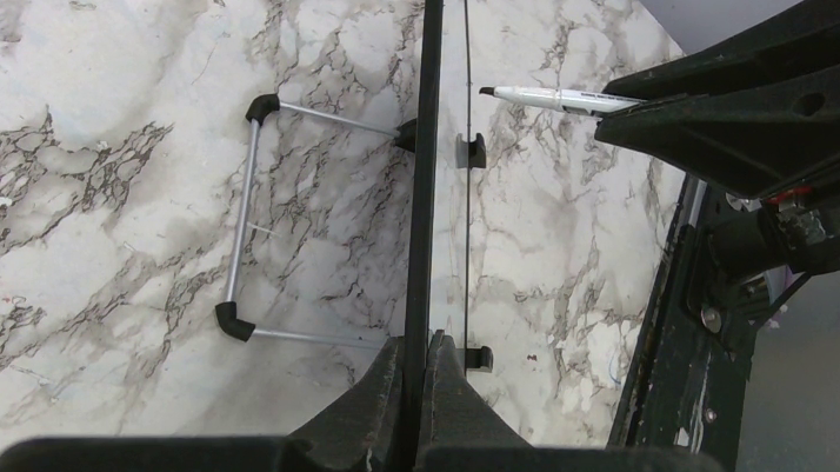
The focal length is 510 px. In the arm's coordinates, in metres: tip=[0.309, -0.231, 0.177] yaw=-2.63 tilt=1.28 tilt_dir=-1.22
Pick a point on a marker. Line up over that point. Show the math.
Marker: pixel (588, 104)
Spot straight below the gripper: (289, 410)
Error right in the image ≈ 0.081 m
Error up in the image ≈ 0.117 m
Image right, in the arm's axes = (cos(yaw), sin(yaw)) = (cos(-2.63), sin(-2.63)) = (-0.872, -0.490)
Image up, in the arm's axes = (-sin(yaw), cos(yaw)) = (0.490, -0.872)
Move = error right × image right + error up × image up = 0.081 × (-0.872, -0.490) + 0.117 × (0.490, -0.872) = (-0.013, -0.142) m
Target = tip + move = (0.309, -0.231) + (-0.013, -0.142) = (0.296, -0.373) m
Length of the move = √((-0.013)² + (-0.142)²) = 0.143 m
Already lined up (within 0.02 m)? 0.143 ≥ 0.02, so no
